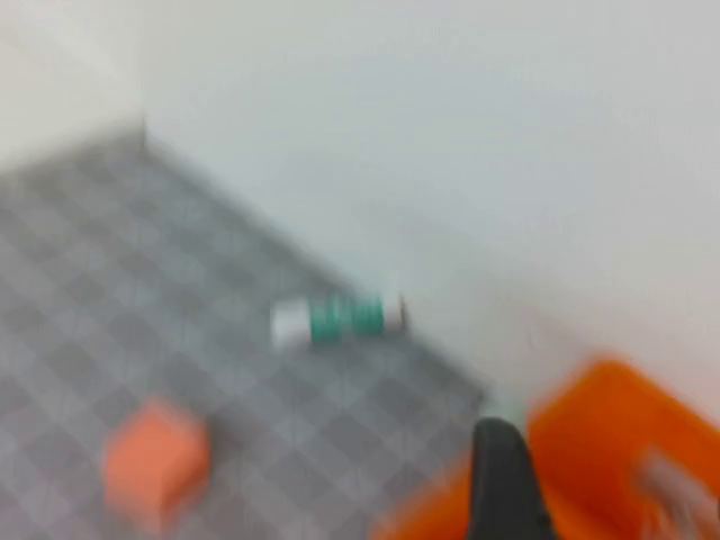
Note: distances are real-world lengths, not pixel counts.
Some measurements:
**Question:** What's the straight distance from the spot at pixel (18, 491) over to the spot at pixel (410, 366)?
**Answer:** 22.6 cm.

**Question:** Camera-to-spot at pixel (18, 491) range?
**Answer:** 34.0 cm.

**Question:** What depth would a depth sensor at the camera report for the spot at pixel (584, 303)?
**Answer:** 35.9 cm.

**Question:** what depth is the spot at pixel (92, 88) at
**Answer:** 58.3 cm.

